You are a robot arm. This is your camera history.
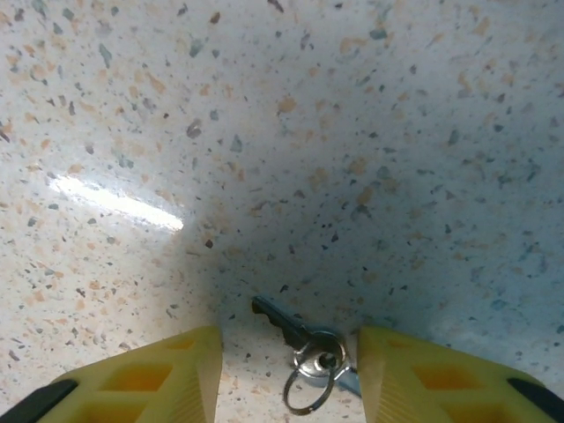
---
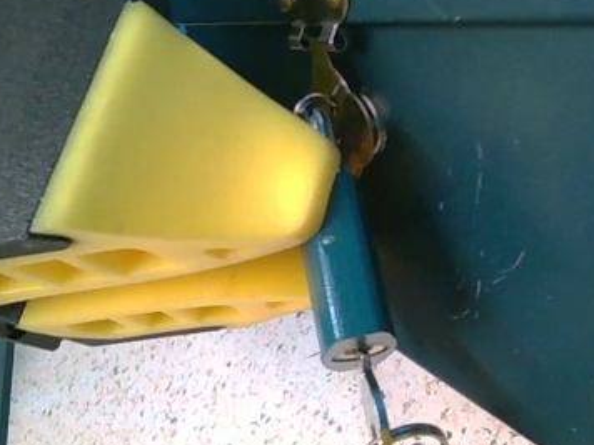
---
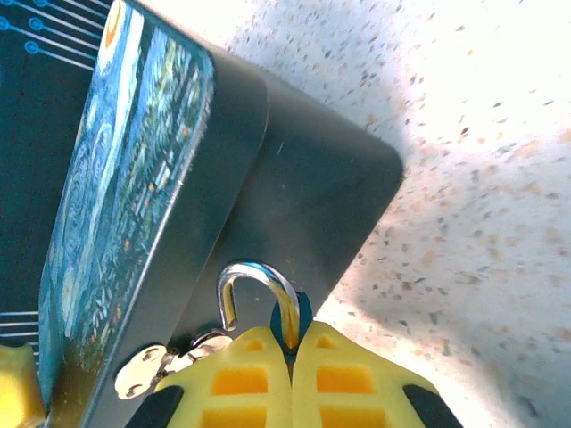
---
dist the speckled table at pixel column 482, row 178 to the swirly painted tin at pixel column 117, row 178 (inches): 4.2
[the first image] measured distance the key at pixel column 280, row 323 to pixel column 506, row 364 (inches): 2.4
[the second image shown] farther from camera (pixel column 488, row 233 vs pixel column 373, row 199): pixel column 373, row 199
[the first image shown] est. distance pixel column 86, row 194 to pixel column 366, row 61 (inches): 2.8
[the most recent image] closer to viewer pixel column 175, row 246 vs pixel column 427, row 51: pixel column 175, row 246
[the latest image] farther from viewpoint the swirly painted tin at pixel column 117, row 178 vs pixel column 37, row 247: pixel column 37, row 247
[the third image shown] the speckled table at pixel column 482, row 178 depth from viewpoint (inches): 3.9
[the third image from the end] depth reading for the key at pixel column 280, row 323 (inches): 3.6
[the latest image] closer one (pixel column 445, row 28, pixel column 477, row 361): pixel column 477, row 361
